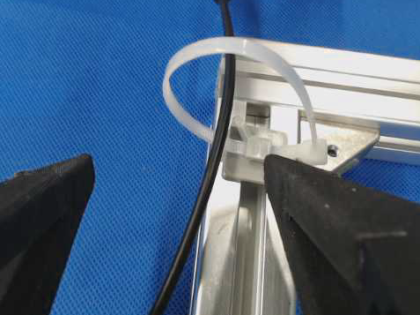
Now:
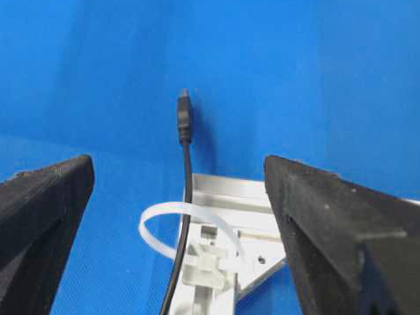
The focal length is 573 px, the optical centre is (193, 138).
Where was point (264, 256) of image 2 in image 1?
[335, 146]
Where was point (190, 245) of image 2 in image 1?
[234, 127]
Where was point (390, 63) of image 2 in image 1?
out of view
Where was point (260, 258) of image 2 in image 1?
[329, 149]
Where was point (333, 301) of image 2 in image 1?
on the gripper
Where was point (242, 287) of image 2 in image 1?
hidden
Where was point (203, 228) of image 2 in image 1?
[250, 106]
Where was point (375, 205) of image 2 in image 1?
on the gripper
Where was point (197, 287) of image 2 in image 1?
[244, 183]
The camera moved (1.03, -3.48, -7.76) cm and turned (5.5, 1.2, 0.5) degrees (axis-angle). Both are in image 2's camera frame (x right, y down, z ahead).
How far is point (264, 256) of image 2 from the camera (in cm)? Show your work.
In image 1: (335, 146)
Lens distortion: small
Corrected for the turn = (335, 146) rotated by (-5.5, -1.2, -0.5) degrees = (323, 200)
Disparity in x = 323 - 264 = 59 px
Pixels from centre = 323 - 193 = 130 px
Depth = (focal length * move right - pixels from centre * move ahead) / disparity = (573 * 1.03 - 130 * (-7.76)) / 59 = (590.19 - (-1008.8)) / 59 = 1598.99 / 59 = 27.1 cm
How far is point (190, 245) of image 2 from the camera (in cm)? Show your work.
In image 1: (234, 127)
Lens distortion: small
Corrected for the turn = (234, 127) rotated by (-5.5, -1.2, -0.5) degrees = (222, 182)
Disparity in y = 182 - 245 = -63 px
Pixels from centre = 182 - 138 = 44 px
Depth = (focal length * move down - pixels from centre * move ahead) / disparity = (573 * (-3.48) - 44 * (-7.76)) / (-63) = (-1994.04 - (-341.44)) / (-63) = -1652.6 / (-63) = 26.2 cm
